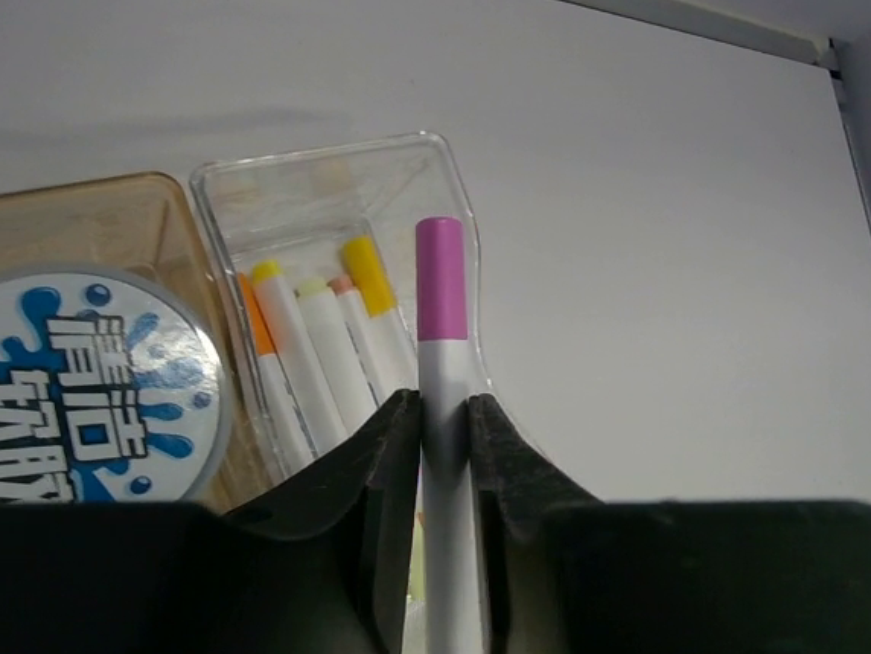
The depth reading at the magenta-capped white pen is 136 millimeters.
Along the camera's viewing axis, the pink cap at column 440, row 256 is 149 millimeters out.
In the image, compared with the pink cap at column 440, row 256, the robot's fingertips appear lower.
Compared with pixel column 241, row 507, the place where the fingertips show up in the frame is higher.
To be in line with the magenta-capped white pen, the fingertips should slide 3 millimeters to the right.
